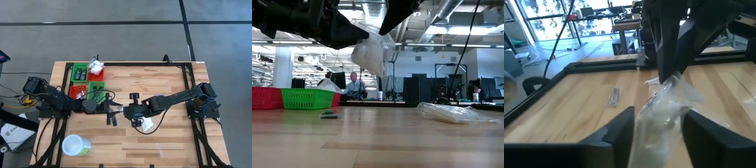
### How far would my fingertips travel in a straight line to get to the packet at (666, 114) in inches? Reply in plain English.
The separation between the fingertips and the packet at (666, 114) measures 0.4 inches.

